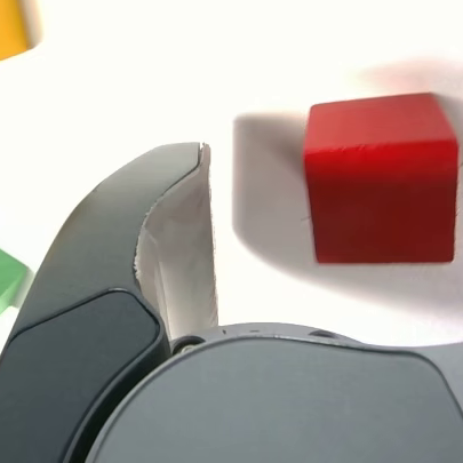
[request] Could a parallel gripper set to 9 cm close around the red cube?
[reply] Yes
[request] If I'm looking through this camera, how far away is the red cube?
[reply] 12.1 cm
